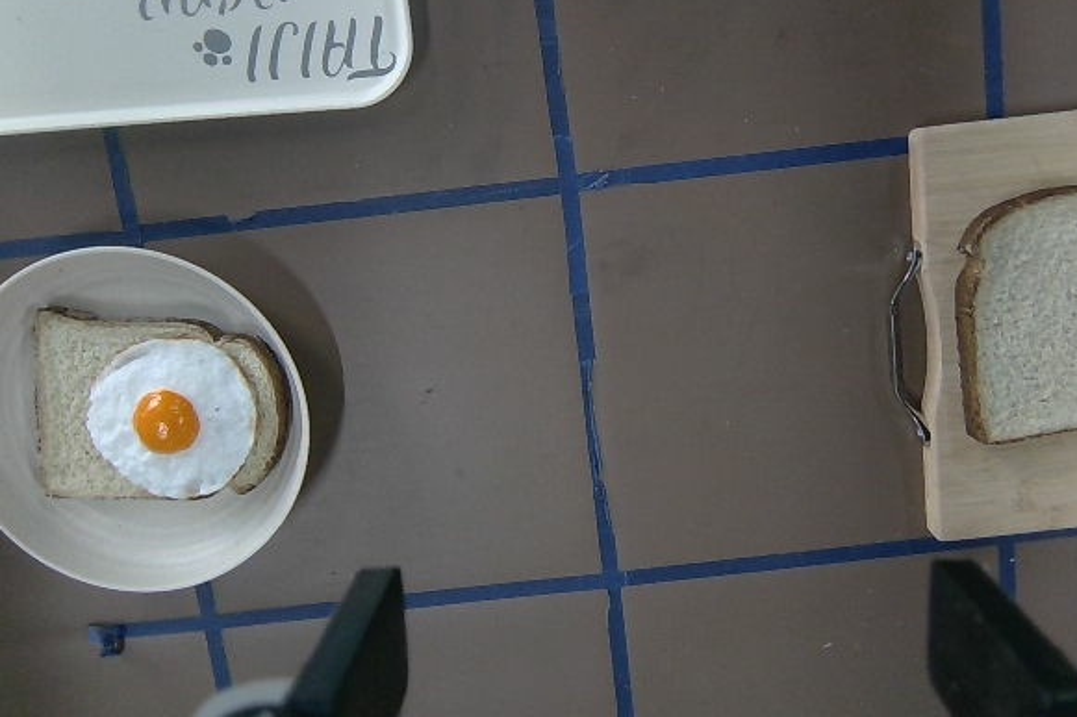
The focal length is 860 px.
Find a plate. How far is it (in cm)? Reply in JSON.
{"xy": [121, 545], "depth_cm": 49.9}
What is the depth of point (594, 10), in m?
0.459
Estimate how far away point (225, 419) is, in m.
0.470
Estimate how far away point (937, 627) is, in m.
0.143
